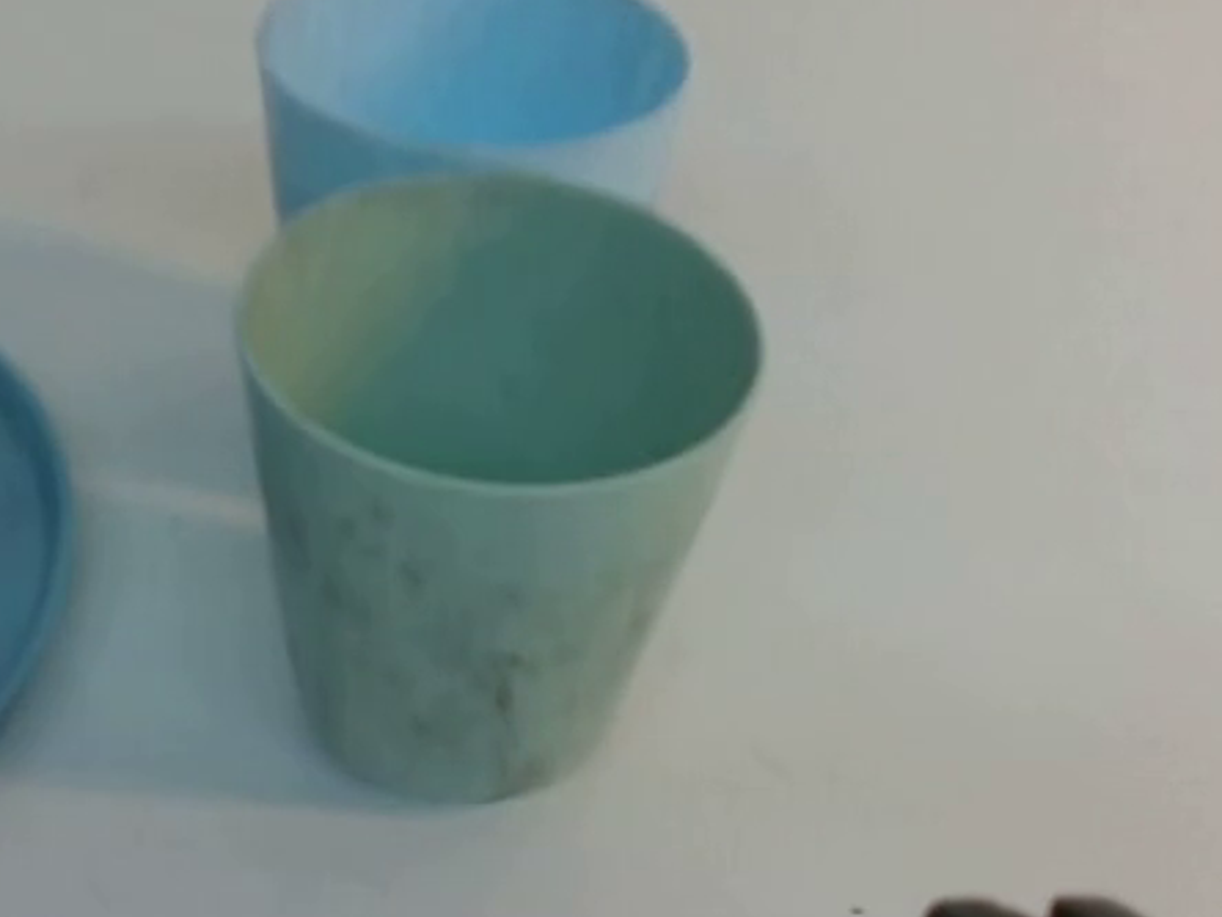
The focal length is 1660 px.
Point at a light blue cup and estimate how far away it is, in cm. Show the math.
Pixel: (408, 64)
Endpoints: (263, 87), (687, 71)
Span in pixels = sqrt((687 - 263)**2 + (87 - 71)**2) = 424 px
True span ~ 8.3 cm
Depth = focal length * true span / span in pixels = 1660 * 8.3 / 424 = 32.5 cm
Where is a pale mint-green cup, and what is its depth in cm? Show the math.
Pixel: (499, 362)
Endpoints: (475, 178), (565, 769)
Span in pixels = sqrt((565 - 475)**2 + (769 - 178)**2) = 598 px
True span ~ 10.1 cm
Depth = focal length * true span / span in pixels = 1660 * 10.1 / 598 = 28.0 cm
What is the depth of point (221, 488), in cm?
34.5
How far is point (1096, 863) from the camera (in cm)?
29.1
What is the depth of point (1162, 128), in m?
0.47
